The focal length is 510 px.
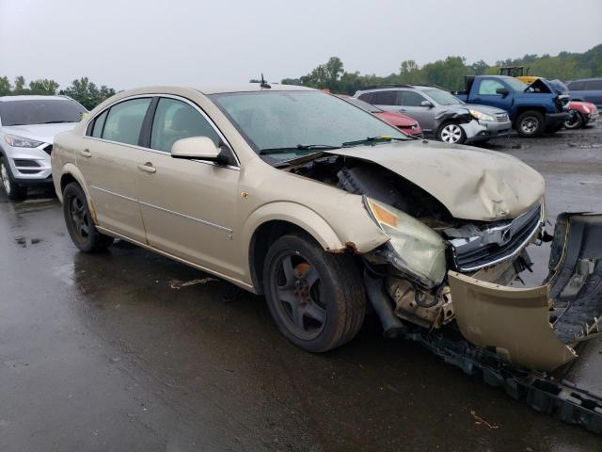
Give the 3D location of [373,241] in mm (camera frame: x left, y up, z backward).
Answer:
(-380, -81, -2645)

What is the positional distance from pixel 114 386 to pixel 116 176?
6.75 feet

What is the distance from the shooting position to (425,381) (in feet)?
9.68

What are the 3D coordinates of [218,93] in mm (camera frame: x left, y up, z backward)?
(631, 1013, -3885)

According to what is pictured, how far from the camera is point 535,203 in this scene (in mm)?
3246

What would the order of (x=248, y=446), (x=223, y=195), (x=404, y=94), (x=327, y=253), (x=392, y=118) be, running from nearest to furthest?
(x=248, y=446), (x=327, y=253), (x=223, y=195), (x=392, y=118), (x=404, y=94)

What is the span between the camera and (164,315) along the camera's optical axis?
3900mm

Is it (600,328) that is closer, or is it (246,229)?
(600,328)

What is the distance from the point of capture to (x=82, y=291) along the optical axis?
444 cm

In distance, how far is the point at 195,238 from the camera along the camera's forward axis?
379 centimetres

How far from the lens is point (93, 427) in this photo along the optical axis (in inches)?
104

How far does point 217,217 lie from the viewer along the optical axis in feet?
11.6

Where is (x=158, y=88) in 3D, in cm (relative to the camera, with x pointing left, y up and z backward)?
(120, 116, -427)

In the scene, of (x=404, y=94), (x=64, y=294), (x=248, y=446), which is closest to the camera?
(x=248, y=446)

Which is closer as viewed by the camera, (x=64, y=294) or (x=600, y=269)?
(x=600, y=269)

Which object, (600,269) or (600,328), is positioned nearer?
(600,328)

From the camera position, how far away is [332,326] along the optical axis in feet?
9.80

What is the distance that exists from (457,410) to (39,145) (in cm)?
765

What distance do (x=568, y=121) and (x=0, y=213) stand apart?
60.5ft

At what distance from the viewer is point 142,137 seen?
14.0 feet

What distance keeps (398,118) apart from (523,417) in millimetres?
9793

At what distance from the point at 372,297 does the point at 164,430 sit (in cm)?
134

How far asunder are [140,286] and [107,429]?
1982mm
